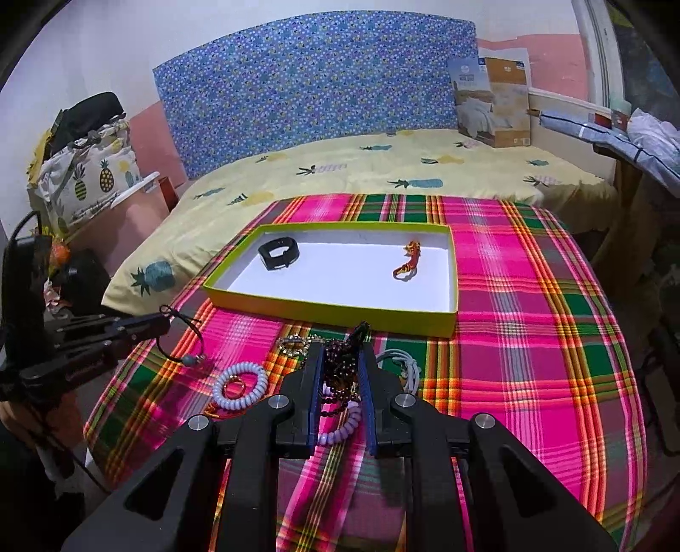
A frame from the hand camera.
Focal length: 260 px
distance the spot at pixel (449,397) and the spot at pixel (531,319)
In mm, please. 125
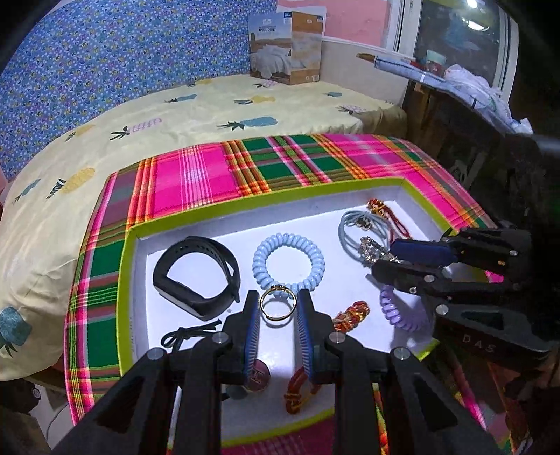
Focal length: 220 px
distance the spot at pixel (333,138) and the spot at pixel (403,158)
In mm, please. 132
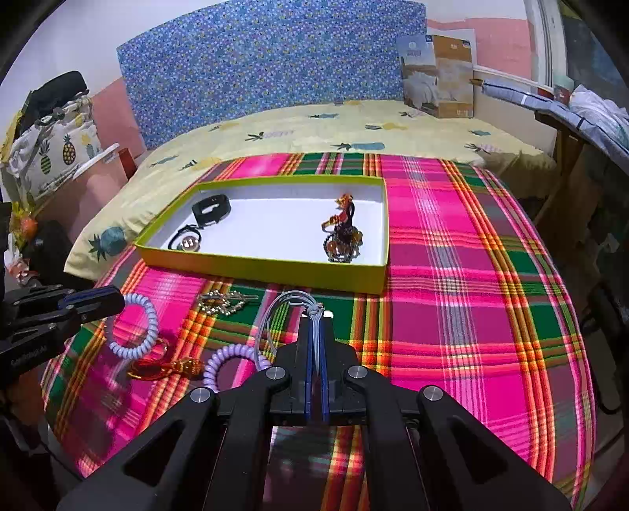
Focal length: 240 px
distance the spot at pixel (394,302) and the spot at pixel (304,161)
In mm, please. 323
